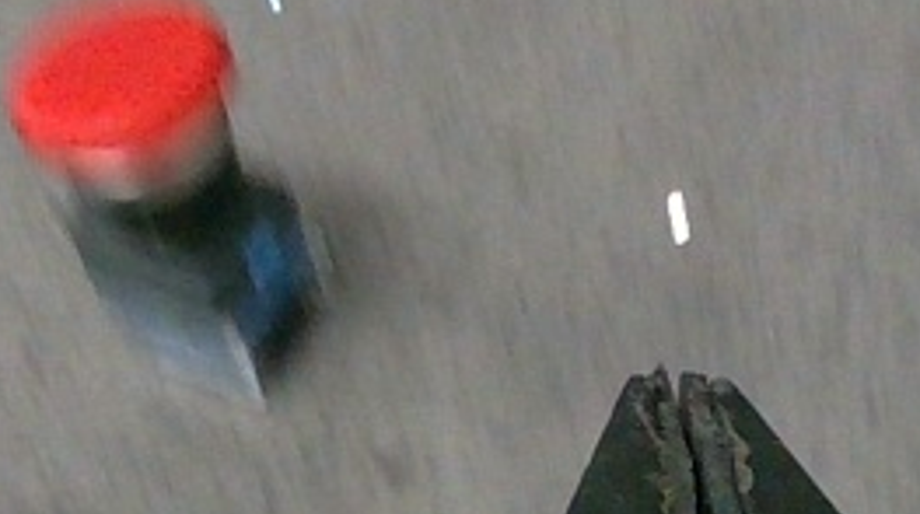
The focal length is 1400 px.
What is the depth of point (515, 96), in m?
0.326
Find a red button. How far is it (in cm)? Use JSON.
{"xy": [120, 71], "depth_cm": 22.5}
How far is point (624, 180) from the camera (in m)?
0.306
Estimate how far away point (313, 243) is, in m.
0.302
